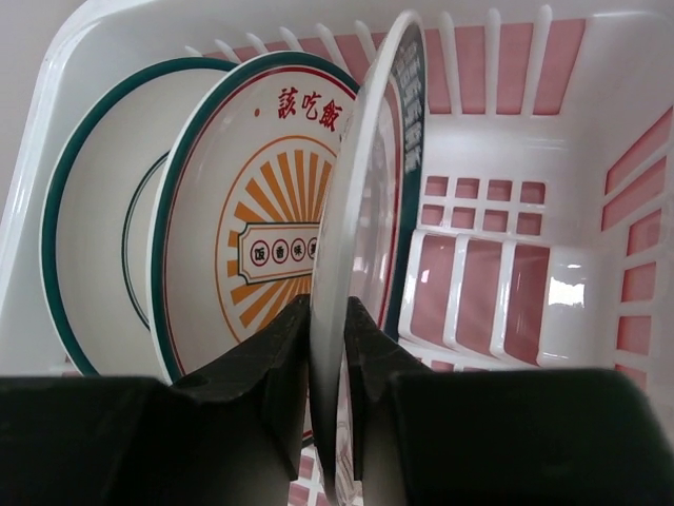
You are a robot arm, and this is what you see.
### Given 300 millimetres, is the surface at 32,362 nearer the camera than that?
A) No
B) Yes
B

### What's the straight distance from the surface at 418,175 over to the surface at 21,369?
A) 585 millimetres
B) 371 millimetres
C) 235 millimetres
C

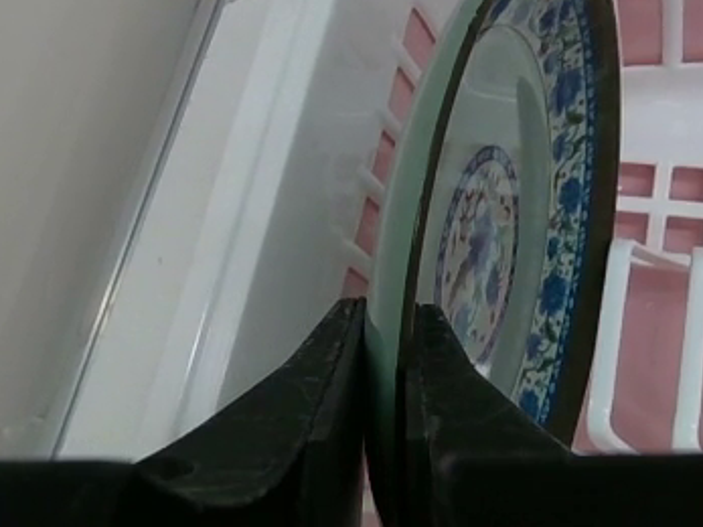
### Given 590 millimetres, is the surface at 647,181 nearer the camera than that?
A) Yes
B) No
A

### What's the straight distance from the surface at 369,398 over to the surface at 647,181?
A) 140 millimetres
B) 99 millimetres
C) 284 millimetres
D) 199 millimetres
D

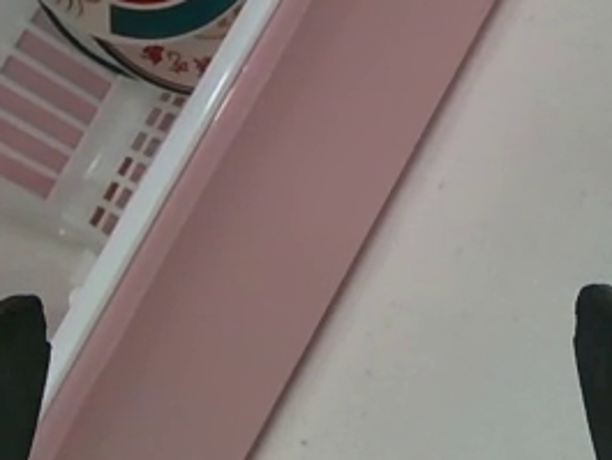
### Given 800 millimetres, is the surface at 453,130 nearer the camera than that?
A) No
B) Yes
B

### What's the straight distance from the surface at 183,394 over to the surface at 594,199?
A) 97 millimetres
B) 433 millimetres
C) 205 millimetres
C

